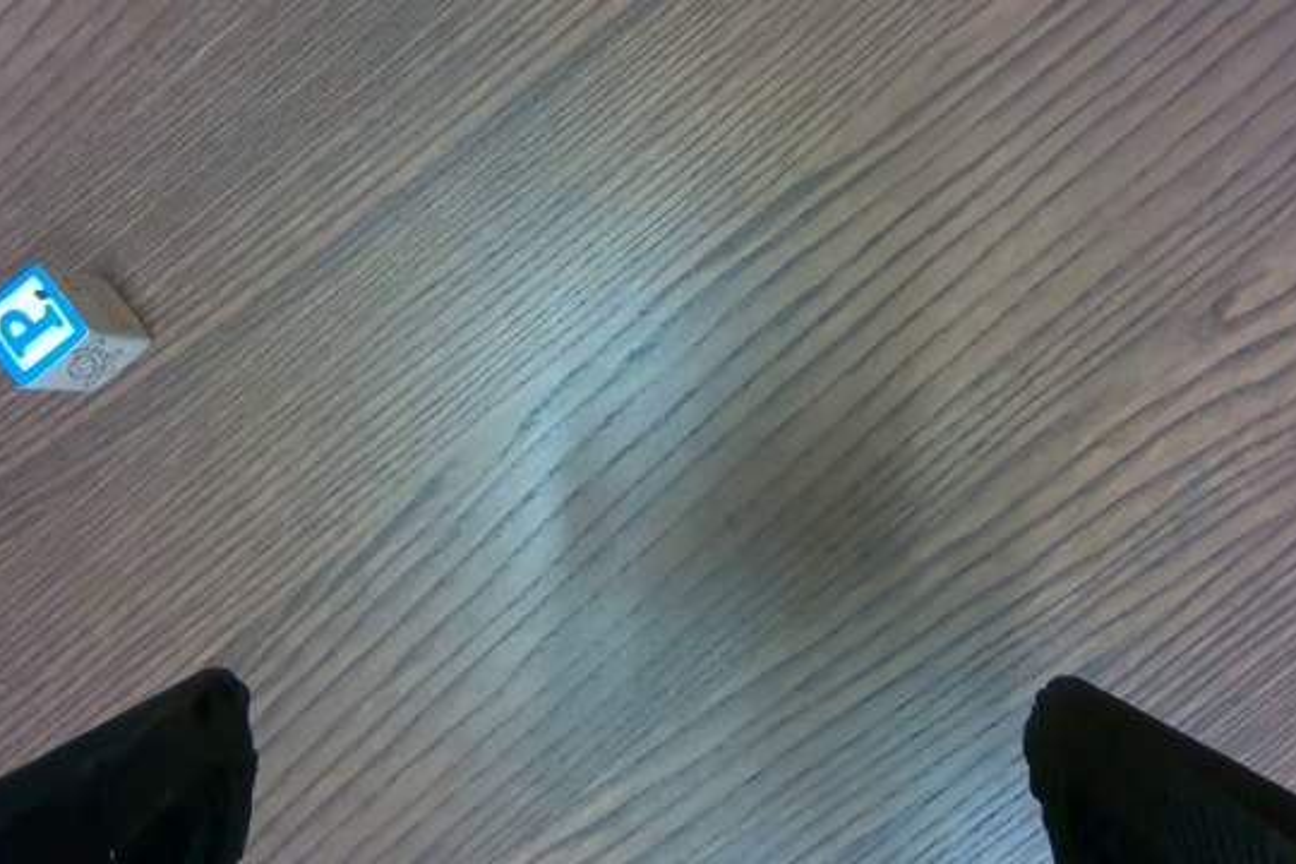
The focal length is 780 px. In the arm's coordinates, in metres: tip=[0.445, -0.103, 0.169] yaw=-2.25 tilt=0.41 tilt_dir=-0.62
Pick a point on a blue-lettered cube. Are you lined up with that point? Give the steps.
Blue-lettered cube: pixel (66, 334)
Where the gripper would land: (674, 520)
Gap right in the image ≈ -0.196 m
Gap up in the image ≈ 0.061 m
Image right, in the arm's axes = (cos(yaw), sin(yaw)) = (cos(-2.25), sin(-2.25)) = (-0.628, -0.778)
Image up, in the arm's axes = (-sin(yaw), cos(yaw)) = (0.778, -0.628)
Move = gap right * image right + gap up * image up = -0.196 * (-0.628, -0.778) + 0.061 * (0.778, -0.628) = (0.171, 0.114) m
Target = tip + move = (0.445, -0.103) + (0.171, 0.114) = (0.616, 0.011) m
Distance to move = sqrt(0.171^2 + 0.114^2) = 0.206 m
Lined up (within 0.02 m)? 0.206 >= 0.02, so no
